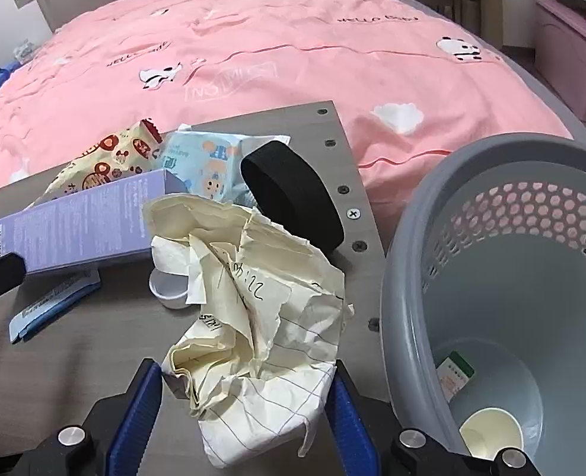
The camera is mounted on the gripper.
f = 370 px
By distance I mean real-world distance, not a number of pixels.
Between the spot at pixel <69, 321> and the spot at pixel <424, 347>, how far is it? Roughly is fine.
About 20 cm
Find the depth of the spot at pixel <374, 292>. Roughly is fine.
About 18 cm
Which one's nearer, the spot at pixel <279, 56> or the spot at pixel <314, 21>?
The spot at pixel <279, 56>
What is the distance between the spot at pixel <204, 36> and the spot at pixel <279, 56>, measured point to point? Roughly is fine.
About 39 cm
distance camera the spot at pixel <424, 347>
Roughly is fine.
About 13 cm
Verify: the spot at pixel <204, 36> has smaller depth from the camera than the spot at pixel <69, 321>.
No
Tell me the distance between the camera and the spot at pixel <450, 205>. Roughly is fine.
About 20 cm
